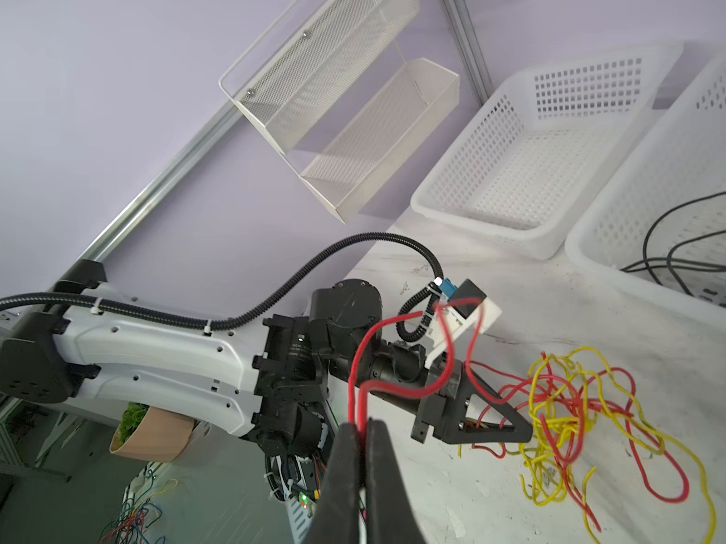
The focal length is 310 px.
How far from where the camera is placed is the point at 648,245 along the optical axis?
0.374 m

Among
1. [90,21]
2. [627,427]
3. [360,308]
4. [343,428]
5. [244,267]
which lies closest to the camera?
[343,428]

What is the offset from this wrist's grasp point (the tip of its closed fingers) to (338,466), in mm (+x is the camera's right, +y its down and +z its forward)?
(-4, -4, -21)

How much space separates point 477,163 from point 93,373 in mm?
651

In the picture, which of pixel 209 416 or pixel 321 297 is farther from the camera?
pixel 209 416

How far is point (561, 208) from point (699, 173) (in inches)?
7.01

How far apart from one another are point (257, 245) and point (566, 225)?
555 mm

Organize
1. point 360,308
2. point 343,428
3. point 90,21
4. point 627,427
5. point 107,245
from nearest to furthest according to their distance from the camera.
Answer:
point 343,428
point 360,308
point 627,427
point 90,21
point 107,245

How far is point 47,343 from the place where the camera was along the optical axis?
264 mm

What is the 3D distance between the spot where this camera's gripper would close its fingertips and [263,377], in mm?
236

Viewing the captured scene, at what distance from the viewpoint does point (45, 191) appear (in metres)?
0.483

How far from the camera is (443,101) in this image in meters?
0.559

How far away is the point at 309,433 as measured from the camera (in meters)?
0.481

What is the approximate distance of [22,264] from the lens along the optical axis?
0.508 meters

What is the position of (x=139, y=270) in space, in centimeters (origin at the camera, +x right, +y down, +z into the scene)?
(-42.8, -0.3, 57.9)

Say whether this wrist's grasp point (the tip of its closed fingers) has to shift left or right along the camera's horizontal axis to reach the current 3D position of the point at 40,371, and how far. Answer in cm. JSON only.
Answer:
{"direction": "left", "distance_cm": 28.6}

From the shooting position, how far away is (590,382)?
1.133ft

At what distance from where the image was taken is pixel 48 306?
27.7 cm

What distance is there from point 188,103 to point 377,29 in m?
0.340

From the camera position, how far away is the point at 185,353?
297 mm

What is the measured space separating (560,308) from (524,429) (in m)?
0.188

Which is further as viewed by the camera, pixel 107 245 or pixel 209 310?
pixel 209 310

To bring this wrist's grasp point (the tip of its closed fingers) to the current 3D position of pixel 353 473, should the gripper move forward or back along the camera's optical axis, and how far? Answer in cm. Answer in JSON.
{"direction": "back", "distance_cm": 2.3}

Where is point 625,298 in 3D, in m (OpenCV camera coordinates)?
(0.316, 0.030, 0.373)

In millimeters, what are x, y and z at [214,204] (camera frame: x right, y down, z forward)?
(-290, -125, 591)

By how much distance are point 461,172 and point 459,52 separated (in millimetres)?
325

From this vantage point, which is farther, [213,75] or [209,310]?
[209,310]
